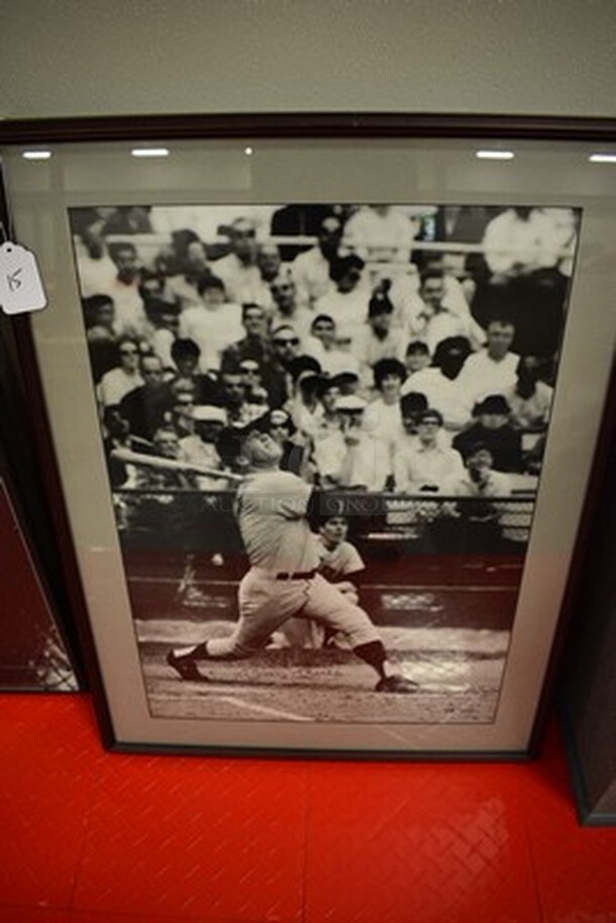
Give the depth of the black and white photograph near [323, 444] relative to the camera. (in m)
Somewhere near 1.23 m.
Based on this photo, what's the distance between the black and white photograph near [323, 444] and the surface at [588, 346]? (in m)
Around 0.33 m, point to point.
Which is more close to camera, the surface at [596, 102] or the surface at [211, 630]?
The closer one is the surface at [596, 102].
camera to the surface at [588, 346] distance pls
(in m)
That's 1.18 m.
